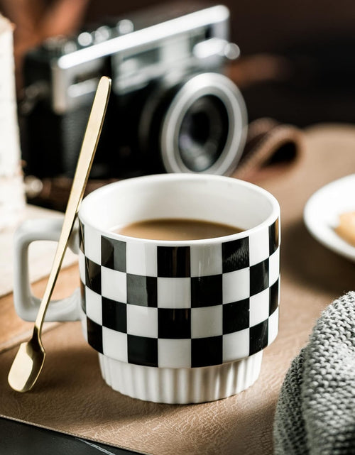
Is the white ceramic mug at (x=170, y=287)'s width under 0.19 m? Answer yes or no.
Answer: yes
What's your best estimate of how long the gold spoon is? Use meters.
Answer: 0.129 m
